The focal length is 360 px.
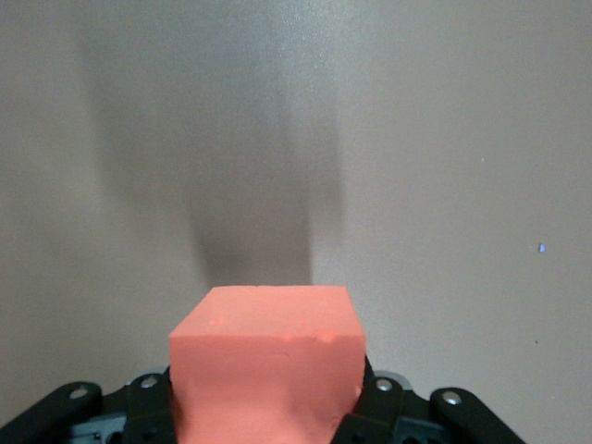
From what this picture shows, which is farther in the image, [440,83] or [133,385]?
[440,83]

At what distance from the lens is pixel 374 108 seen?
0.221 metres

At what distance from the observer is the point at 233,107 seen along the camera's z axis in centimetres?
21.8

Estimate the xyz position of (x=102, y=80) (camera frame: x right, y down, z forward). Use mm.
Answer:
(-118, -87, 213)

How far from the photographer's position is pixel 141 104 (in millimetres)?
215

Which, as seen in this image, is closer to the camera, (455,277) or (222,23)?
(222,23)

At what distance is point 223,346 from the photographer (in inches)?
4.33

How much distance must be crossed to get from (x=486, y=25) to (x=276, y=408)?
0.242 m

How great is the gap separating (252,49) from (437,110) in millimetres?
120

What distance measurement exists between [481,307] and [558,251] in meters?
0.063

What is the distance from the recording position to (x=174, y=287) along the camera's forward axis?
0.230 metres

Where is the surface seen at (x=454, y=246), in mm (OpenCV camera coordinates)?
(102, 13, 234)

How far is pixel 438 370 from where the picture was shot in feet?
0.803

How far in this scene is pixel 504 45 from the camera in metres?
0.220

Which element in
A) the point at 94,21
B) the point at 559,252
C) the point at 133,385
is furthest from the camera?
the point at 559,252

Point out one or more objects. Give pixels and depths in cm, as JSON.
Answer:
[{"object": "orange block", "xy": [265, 361], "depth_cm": 11.0}]

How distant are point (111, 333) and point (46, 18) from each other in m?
0.194

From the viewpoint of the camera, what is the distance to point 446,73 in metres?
0.220
